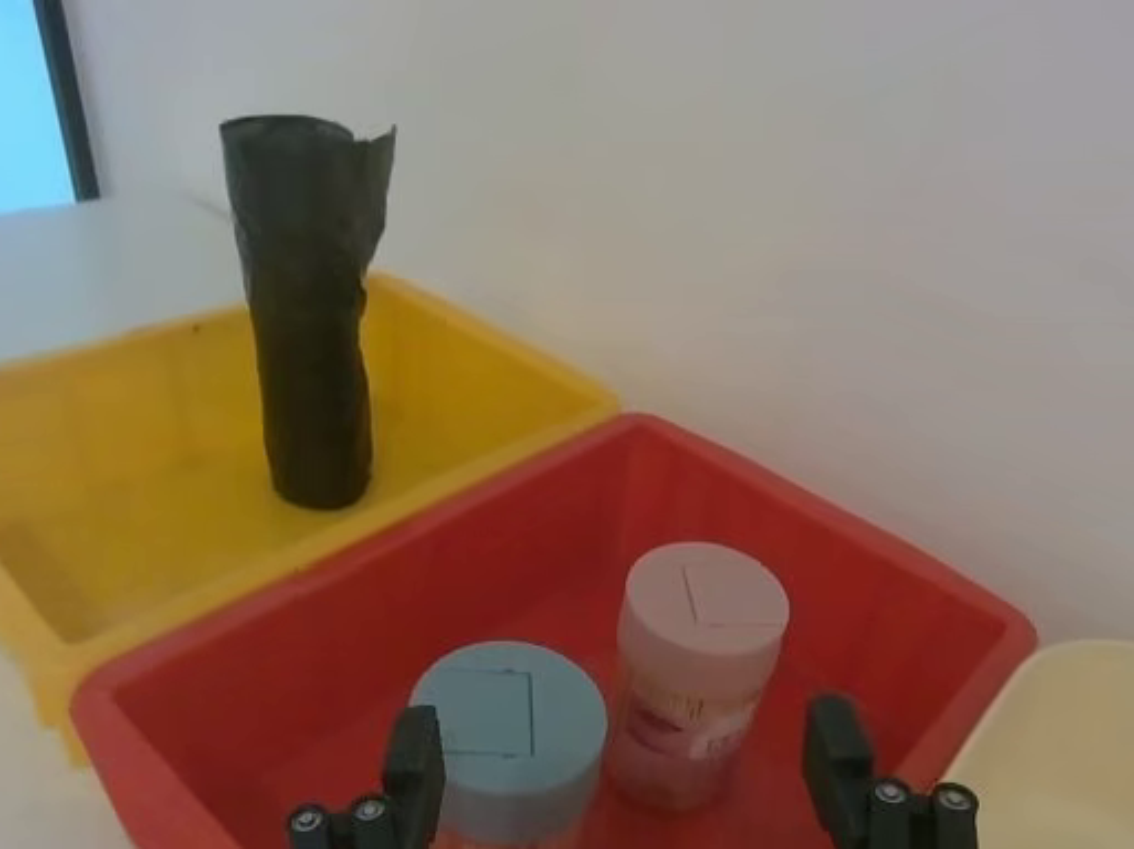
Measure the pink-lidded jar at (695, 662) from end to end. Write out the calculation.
Actual size ≈ 8.3 cm
Endpoints: (666, 808), (719, 544)
Size in the image = √((719 − 666)² + (808 − 544)²) = 269 px
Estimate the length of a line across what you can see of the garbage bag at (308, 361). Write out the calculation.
Actual size ≈ 15.6 cm
Endpoints: (308, 118), (308, 507)
Size in the image = 507 − 118 = 389 px
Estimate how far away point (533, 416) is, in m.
0.382
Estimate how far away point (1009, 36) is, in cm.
25.6
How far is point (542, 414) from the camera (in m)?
0.378
